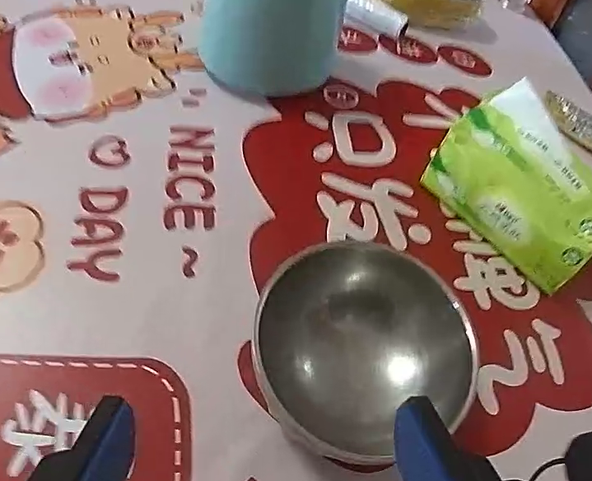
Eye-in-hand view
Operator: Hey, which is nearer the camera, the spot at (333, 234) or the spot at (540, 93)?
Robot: spot at (333, 234)
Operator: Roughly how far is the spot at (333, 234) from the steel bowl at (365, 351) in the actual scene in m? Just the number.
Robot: 0.097
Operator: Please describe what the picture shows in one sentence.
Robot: A shiny metal bowl, a green packet of tissues and a light blue container rest on a pink and red tablecloth decorated with cartoon art and lettering, with the dark tips of a gripper visible at the bottom edge.
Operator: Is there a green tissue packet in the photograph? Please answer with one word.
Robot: Yes
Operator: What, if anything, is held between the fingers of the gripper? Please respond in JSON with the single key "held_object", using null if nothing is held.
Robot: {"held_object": null}
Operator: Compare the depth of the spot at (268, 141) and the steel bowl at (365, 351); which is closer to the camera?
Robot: steel bowl at (365, 351)
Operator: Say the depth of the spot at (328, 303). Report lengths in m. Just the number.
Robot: 0.244
